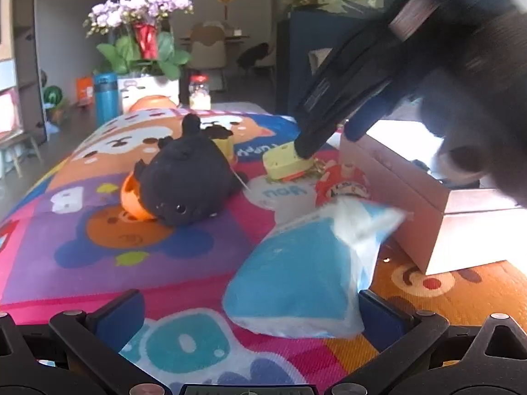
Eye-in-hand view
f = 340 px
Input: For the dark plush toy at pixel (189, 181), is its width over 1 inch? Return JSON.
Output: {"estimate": true}
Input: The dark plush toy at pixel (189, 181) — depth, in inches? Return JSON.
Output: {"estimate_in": 10.3}
